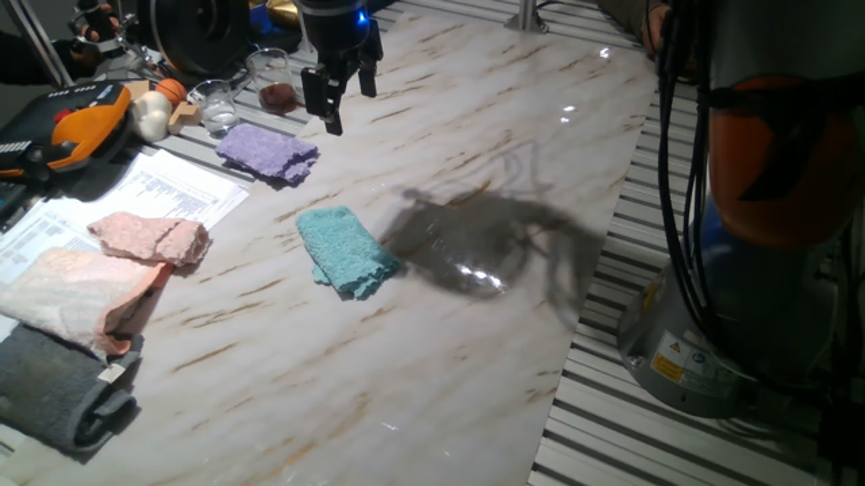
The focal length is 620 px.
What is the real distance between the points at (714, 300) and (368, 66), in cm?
50.3
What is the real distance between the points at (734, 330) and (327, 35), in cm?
55.7
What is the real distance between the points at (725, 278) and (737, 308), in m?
0.03
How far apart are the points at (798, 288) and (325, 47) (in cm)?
58.4
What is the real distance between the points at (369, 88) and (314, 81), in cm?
13.7
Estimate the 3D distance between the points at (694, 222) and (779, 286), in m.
0.11
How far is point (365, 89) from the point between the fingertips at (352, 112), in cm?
4.3
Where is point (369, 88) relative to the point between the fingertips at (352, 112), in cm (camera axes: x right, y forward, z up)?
2.2, 1.3, 3.6
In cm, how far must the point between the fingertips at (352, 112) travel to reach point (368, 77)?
5.2
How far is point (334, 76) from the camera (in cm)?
75.6
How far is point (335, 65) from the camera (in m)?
0.75
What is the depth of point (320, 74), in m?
0.72
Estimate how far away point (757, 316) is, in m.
0.65
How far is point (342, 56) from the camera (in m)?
0.76
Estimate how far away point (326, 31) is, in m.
0.71
